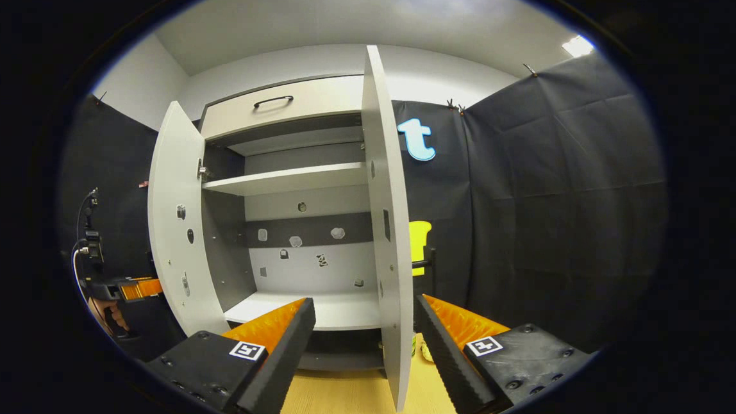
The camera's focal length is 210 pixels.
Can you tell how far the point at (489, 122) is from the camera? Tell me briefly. Estimated at 42.6in.
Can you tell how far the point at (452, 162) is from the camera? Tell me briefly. Estimated at 47.0in.
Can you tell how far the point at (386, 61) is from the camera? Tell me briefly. Estimated at 49.6in.
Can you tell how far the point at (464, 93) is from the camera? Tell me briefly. Estimated at 53.6in.
